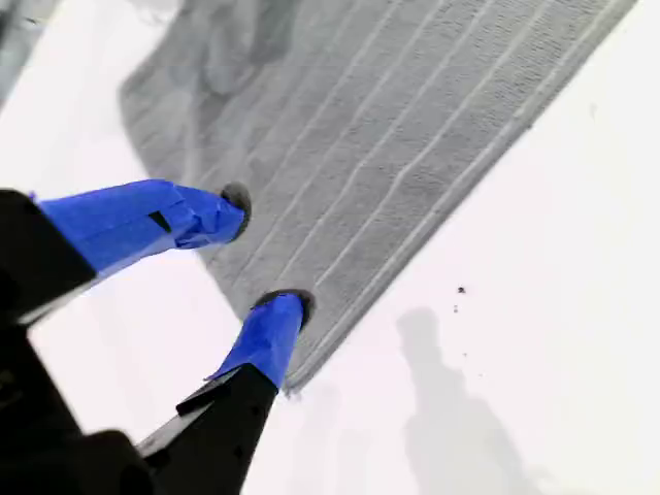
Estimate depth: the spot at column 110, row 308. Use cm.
Roughly 35.0 centimetres.
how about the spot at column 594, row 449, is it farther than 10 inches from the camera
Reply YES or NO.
NO.
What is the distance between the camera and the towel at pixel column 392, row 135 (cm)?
About 23.8 centimetres from the camera.
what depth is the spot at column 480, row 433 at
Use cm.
Its depth is about 19.0 centimetres.
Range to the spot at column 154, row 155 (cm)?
Maybe 37.5 centimetres.
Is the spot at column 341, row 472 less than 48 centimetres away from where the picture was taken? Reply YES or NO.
YES.
